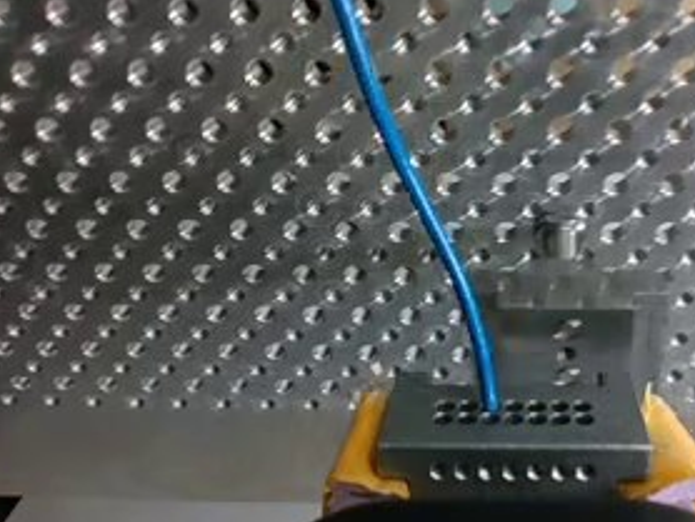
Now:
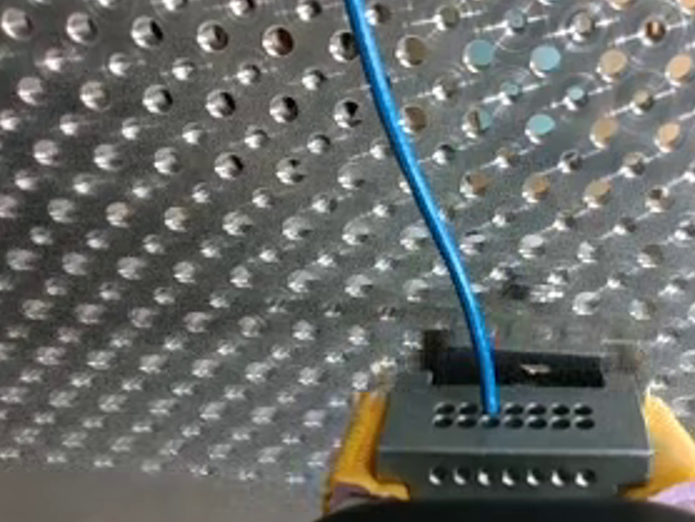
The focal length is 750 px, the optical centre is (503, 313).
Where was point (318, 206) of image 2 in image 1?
[357, 161]
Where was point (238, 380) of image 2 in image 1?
[297, 323]
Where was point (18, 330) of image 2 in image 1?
[93, 292]
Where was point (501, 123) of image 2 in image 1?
[523, 70]
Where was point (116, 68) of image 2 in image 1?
[157, 45]
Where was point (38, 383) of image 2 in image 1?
[113, 337]
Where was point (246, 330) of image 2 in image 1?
[301, 278]
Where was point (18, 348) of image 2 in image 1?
[94, 307]
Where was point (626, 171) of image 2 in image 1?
[645, 107]
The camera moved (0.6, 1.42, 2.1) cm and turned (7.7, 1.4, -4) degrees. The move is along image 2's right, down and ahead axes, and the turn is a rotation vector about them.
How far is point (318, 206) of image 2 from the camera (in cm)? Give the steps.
Same point in image 1: (357, 161)
Lens distortion: small
With the camera's turn undone = (357, 161) rotated by (-7.7, -1.4, 4) degrees = (348, 253)
Parallax in y = 253 − 206 = 47 px
Pixels from centre = 253 − 313 = -60 px
Depth = (focal length × move down − pixels from centre × move ahead) / parallax = (750 × 1.42 − (-60) × 2.1) / 47 = (1065 − (-126)) / 47 = 1191 / 47 = 25.3 cm
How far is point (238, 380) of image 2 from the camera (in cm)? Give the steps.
Same point in image 1: (297, 323)
Lens distortion: small
With the camera's turn undone = (297, 323) rotated by (-7.7, -1.4, 4) degrees = (271, 410)
Parallax in x = 271 − 238 = 33 px
Pixels from centre = 271 − 503 = -232 px
Depth = (focal length × move right − pixels from centre × move ahead) / parallax = (750 × 0.6 − (-232) × 2.1) / 33 = (450 − (-487.2)) / 33 = 937.2 / 33 = 28.4 cm
